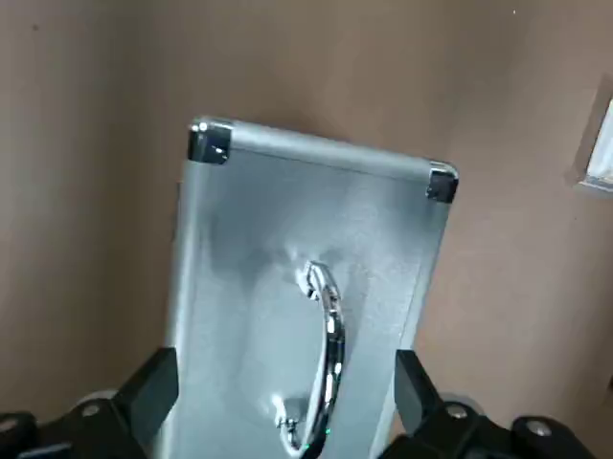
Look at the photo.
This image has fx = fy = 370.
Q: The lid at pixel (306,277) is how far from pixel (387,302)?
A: About 6 cm.
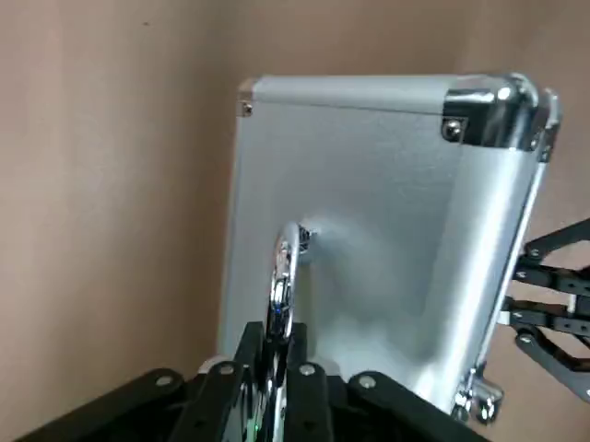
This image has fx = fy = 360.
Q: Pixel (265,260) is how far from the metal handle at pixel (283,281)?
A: About 9 cm.
